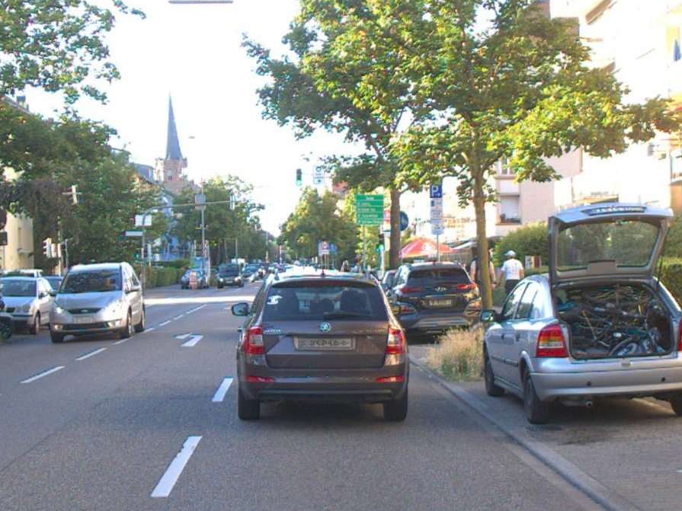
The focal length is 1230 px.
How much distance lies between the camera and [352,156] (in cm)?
3604

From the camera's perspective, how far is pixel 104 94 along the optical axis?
95.4 ft

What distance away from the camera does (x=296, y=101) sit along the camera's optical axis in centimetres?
3550

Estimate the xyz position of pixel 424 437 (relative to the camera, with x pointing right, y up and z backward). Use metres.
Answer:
(0.75, -1.56, -11.09)

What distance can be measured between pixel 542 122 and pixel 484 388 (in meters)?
3.38

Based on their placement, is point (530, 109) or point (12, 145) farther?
point (12, 145)

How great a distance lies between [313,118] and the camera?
117ft

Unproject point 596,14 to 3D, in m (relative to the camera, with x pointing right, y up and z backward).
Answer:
(11.44, 10.29, -55.52)

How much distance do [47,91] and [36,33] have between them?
3987 mm

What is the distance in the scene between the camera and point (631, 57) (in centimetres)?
5013

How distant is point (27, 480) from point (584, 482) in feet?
13.2

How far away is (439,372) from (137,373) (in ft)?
14.4

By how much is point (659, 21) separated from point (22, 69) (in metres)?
24.4

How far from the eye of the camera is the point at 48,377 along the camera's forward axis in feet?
58.5

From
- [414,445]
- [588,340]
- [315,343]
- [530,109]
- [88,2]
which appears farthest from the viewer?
[88,2]

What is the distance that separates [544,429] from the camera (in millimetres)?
11465

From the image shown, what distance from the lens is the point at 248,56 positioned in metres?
36.0

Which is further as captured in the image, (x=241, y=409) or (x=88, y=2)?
(x=88, y=2)

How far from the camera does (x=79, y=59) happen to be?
25827 millimetres

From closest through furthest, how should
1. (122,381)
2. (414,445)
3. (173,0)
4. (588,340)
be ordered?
(414,445) → (588,340) → (122,381) → (173,0)

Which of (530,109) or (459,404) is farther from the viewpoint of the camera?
(530,109)

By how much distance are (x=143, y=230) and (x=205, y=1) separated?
47419 mm

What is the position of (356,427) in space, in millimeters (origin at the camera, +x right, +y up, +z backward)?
(149, -1584, -11884)
